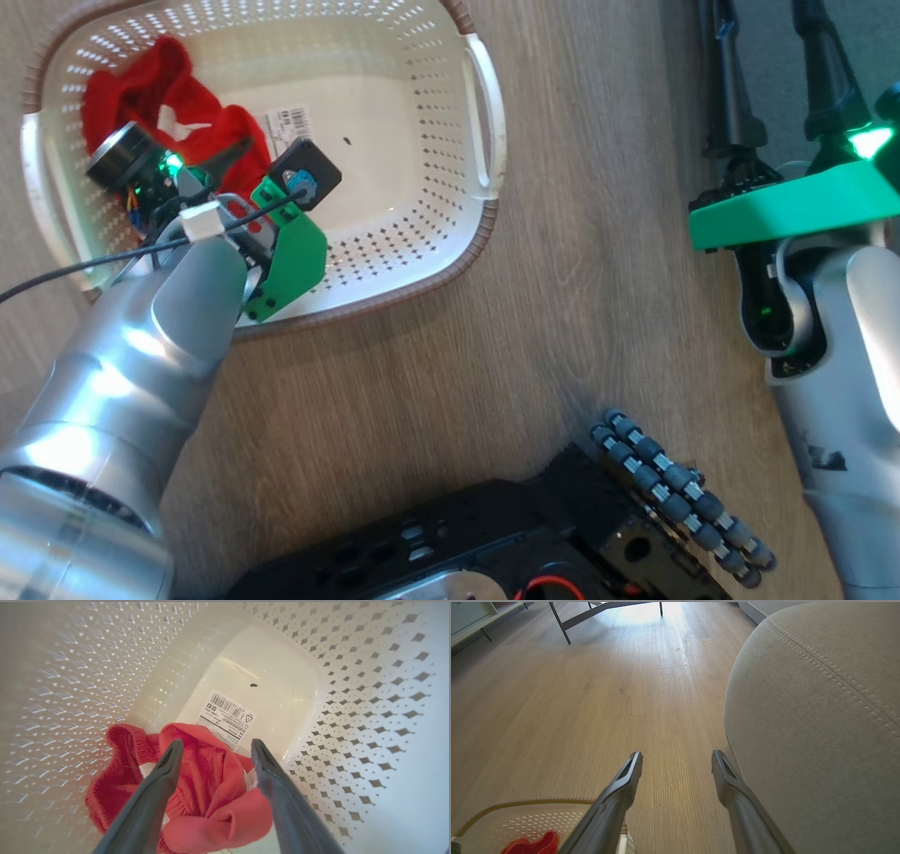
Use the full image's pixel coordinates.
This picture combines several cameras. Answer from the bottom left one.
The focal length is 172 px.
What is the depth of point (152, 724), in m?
0.208
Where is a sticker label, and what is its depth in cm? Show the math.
Pixel: (228, 714)
Opposite edges: (202, 706), (247, 733)
Size in pixels = sqrt((247 - 202)^2 + (733 - 706)^2) = 52 px
True size ≈ 6.5 cm
Depth = focal length * true size / size in pixels = 172 * 6.5 / 52 = 21.5 cm
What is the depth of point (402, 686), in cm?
11.2
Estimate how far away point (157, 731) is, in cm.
20.9
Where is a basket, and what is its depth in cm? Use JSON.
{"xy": [368, 690], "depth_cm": 13.6}
